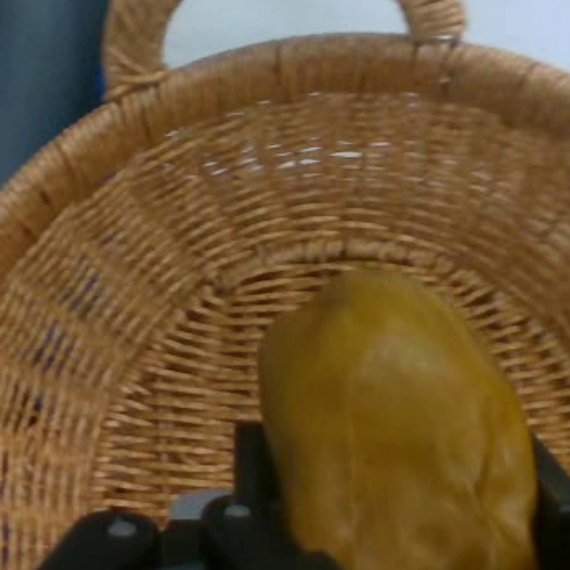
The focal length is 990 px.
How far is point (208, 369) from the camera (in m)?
0.355
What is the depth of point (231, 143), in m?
0.337
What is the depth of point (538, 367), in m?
0.333
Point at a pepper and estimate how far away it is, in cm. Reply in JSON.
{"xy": [398, 444], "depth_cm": 14.6}
